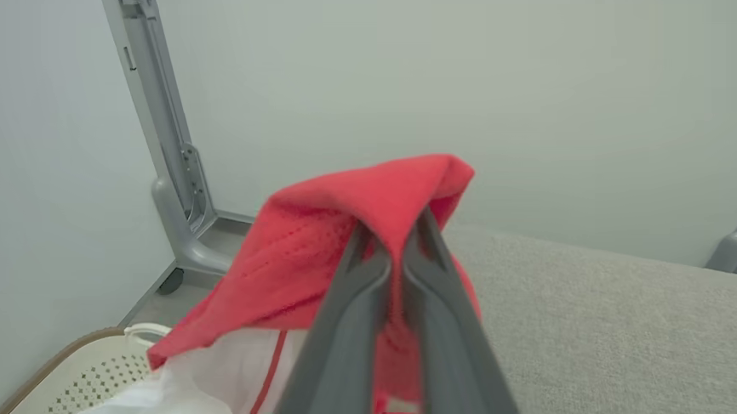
Query: Where along the depth axis is the perforated white basket located at (79,389), counting from the camera? Answer in cm.
Result: 58.9 centimeters.
Query: Camera-to-surface at (518,295) range? Answer in cm.
Result: 36.2 centimeters.
Query: Need depth of the surface at (168,95) from the camera. Answer in cm.
Result: 76.7 centimeters.
Query: Which is nearer in depth, the surface at (557,119) or the surface at (708,412)?
Result: The surface at (708,412).
